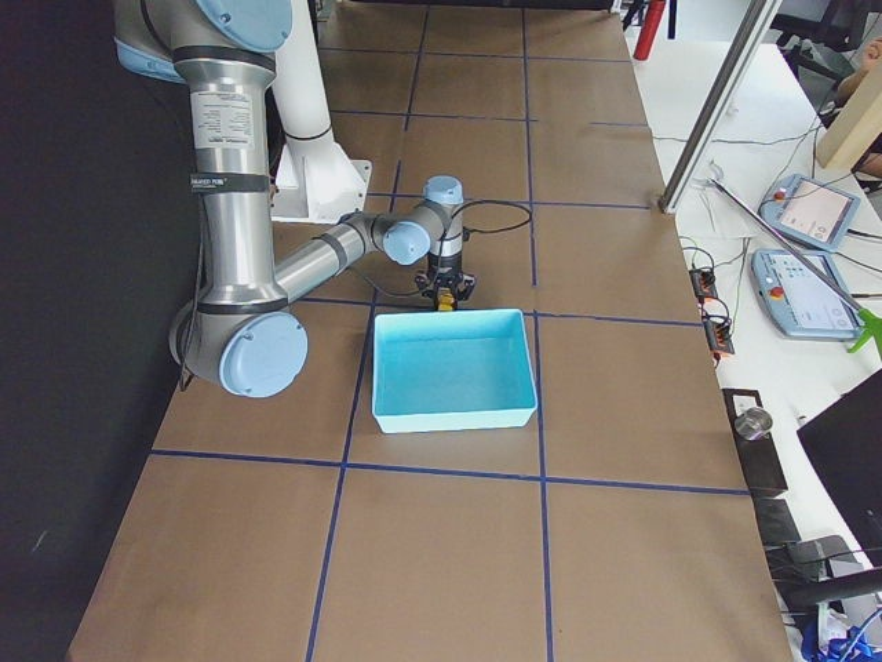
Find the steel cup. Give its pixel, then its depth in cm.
(753, 424), 108.6 cm
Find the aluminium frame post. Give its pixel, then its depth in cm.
(757, 21), 101.6 cm
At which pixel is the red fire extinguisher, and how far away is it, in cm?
(642, 48), 209.5 cm
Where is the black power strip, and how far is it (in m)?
(717, 330), 1.285 m
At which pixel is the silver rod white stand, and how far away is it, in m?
(868, 324), 1.250 m
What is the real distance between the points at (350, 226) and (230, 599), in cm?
69.5
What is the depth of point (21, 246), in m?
0.776
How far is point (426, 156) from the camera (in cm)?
158.9
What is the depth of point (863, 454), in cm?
85.6
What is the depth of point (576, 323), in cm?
122.4
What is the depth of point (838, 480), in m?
0.919
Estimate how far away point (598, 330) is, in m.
1.215
